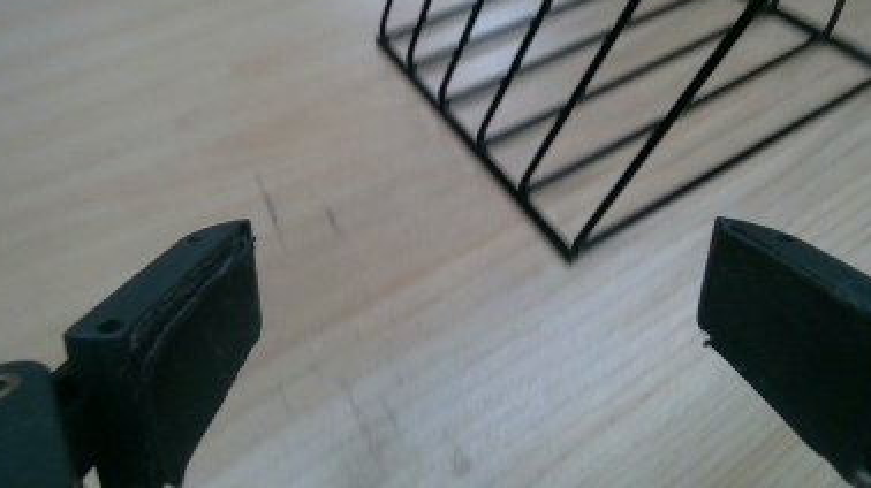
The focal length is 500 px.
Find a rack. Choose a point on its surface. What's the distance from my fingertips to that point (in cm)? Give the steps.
Where the fingertips would meet: at (467, 245), depth ≈ 11.4 cm
Rack: at (588, 141), depth ≈ 21.8 cm
Ahead = object depth - fingertip depth = 21.8 - 11.4 = 10.4 cm
Right of the fingertips ≈ 6.2 cm
Down from the fingertips ≈ -3.8 cm
Total distance = sqrt(ahead^2 + right^2 + down^2) = sqrt(10.4^2 + 6.2^2 + (-3.8)^2) = 12.7 cm
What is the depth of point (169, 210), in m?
0.21
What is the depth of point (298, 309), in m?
0.18
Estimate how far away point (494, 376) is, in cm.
16.1
